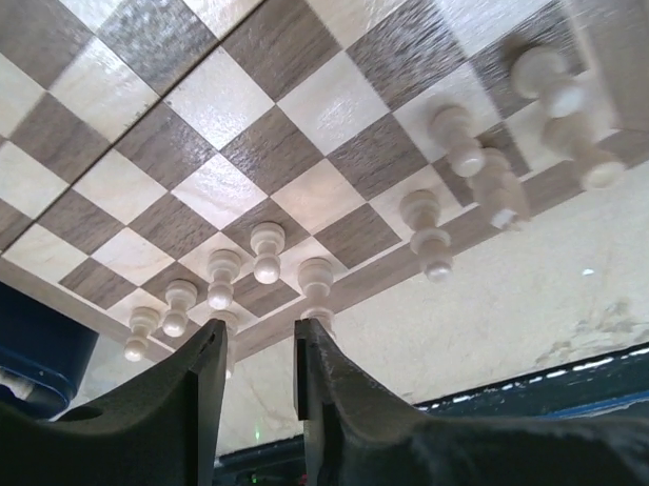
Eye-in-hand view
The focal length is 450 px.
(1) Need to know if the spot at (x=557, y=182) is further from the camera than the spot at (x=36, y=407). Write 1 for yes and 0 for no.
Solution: 0
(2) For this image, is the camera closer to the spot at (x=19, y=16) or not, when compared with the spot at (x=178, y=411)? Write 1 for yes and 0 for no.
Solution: 0
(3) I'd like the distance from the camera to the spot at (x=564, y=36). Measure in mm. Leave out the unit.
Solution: 156
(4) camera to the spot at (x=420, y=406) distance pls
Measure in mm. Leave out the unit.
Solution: 374
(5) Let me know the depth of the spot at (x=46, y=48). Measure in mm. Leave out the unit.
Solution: 148
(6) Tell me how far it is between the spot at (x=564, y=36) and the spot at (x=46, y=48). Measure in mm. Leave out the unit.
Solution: 174
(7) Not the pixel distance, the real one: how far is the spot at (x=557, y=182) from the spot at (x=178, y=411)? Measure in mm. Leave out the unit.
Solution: 183
